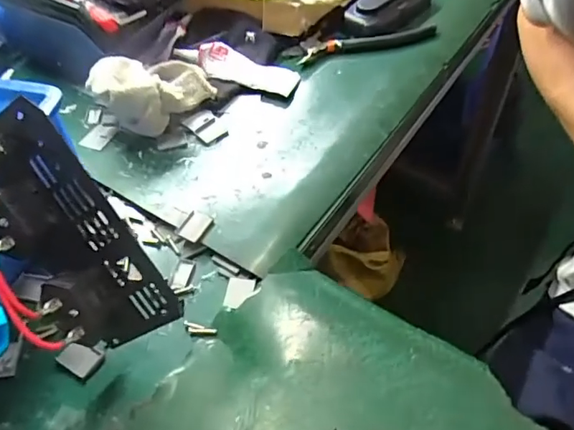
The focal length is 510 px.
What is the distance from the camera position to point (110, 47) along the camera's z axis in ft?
1.408

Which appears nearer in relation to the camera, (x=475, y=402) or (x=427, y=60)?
(x=475, y=402)

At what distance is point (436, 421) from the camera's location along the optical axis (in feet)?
0.910

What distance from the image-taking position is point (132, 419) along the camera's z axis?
28.4 cm

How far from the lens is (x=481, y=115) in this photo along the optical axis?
3.659 ft

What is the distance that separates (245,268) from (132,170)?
0.428 ft

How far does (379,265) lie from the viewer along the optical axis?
1056mm

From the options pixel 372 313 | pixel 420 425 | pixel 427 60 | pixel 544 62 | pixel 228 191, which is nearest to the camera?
pixel 420 425

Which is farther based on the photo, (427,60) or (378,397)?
(427,60)

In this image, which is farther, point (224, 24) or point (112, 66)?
point (224, 24)

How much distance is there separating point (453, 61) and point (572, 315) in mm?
253

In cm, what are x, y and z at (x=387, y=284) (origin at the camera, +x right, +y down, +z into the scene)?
(21.6, 15.0, 109.4)

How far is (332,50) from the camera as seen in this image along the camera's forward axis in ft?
1.615

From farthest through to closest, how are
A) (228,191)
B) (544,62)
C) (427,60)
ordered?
1. (427,60)
2. (544,62)
3. (228,191)

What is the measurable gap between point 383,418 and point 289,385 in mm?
54

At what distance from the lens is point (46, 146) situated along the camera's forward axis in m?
0.270

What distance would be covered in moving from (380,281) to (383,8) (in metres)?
0.678

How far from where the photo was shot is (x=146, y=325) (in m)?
0.294

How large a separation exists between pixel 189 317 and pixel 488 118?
3.245ft

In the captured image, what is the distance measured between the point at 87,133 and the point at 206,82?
0.111 metres

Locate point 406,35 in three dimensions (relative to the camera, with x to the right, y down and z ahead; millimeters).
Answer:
(116, -174, 496)

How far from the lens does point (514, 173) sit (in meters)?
1.211

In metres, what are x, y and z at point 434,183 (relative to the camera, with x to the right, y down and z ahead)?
(0.352, -0.076, 1.221)
